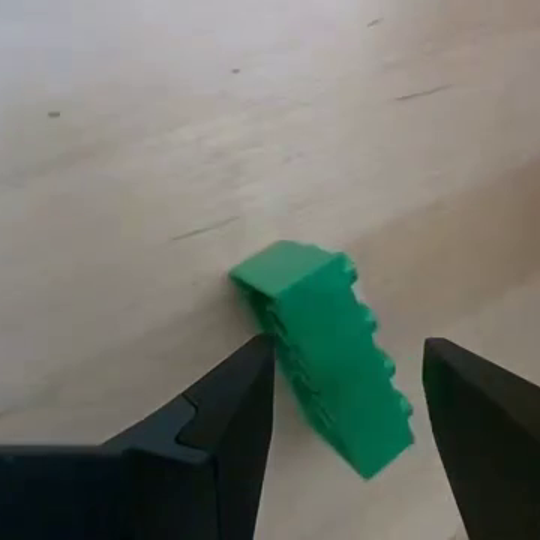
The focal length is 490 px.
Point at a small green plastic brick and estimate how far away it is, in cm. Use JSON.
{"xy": [296, 278], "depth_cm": 11.9}
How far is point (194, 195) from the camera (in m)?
0.134
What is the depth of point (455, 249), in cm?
18.1
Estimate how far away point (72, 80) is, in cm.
11.6
